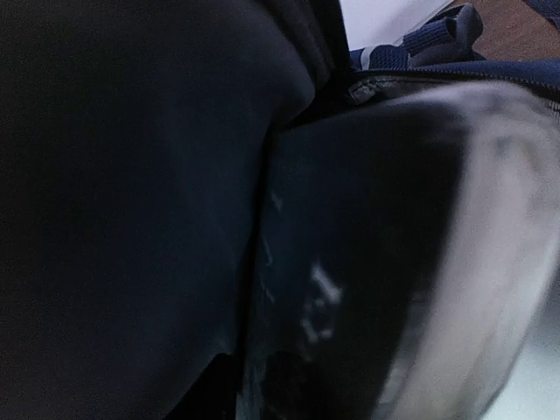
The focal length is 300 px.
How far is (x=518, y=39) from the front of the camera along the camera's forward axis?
166 millimetres

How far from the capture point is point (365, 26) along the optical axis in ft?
1.133

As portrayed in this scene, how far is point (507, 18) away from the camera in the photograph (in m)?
0.174

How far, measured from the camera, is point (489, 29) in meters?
0.194

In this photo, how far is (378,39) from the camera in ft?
1.189

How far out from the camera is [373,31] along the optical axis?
0.349 m
